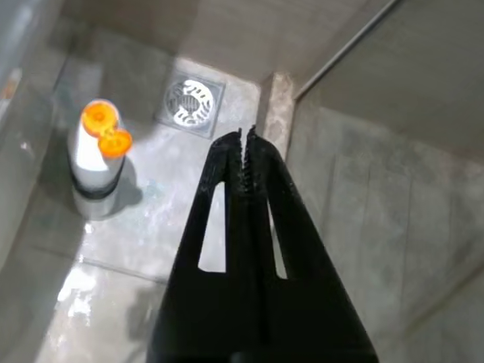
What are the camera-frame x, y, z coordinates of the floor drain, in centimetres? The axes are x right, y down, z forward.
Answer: [-1.5, -10.6, 70.4]
